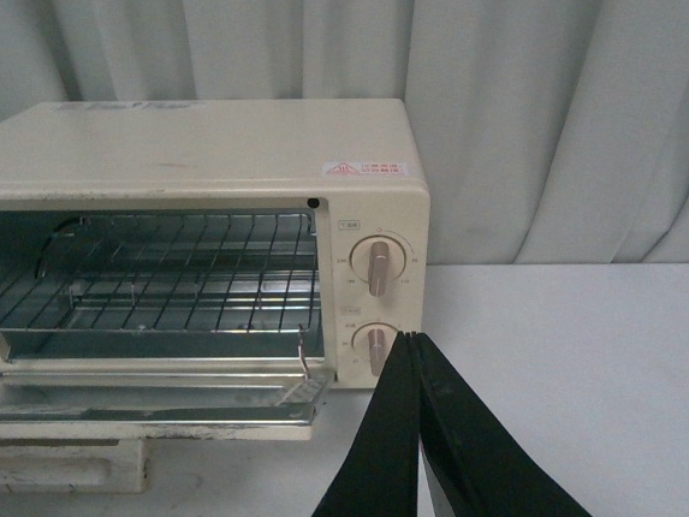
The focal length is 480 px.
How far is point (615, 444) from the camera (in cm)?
37.7
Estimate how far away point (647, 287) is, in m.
0.547
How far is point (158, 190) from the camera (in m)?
0.290
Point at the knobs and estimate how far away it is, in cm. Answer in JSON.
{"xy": [378, 268], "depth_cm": 30.6}
